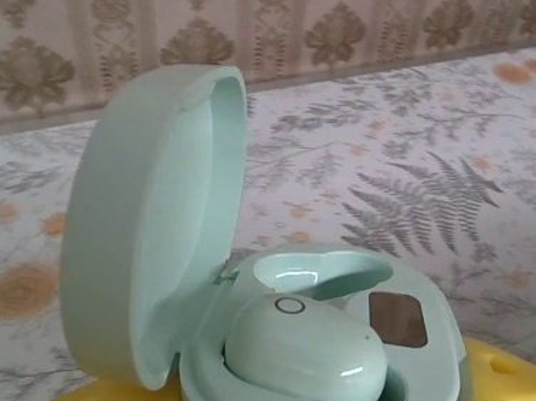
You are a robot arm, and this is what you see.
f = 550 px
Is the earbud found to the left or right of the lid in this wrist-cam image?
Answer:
Right
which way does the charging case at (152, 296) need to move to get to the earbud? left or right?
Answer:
Right
